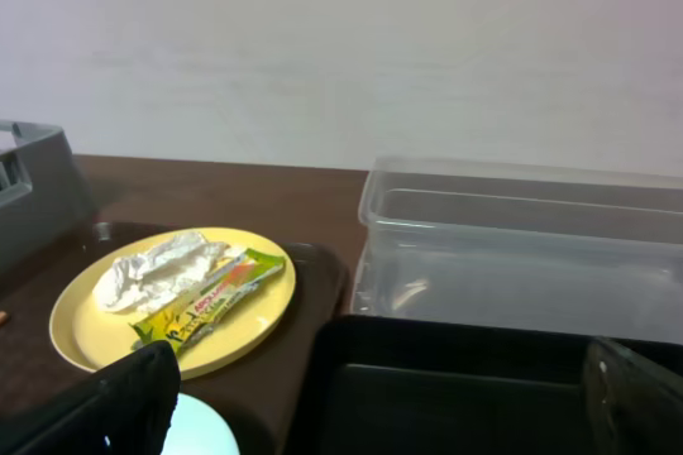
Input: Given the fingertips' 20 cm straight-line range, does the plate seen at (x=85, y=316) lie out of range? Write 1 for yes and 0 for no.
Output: 1
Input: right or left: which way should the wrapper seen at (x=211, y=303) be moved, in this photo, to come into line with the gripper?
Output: Right.
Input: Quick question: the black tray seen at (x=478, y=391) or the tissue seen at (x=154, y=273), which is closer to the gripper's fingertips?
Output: The black tray.
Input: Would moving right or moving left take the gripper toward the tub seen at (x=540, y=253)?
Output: Right.
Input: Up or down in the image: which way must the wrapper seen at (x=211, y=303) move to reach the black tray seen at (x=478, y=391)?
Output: Down.
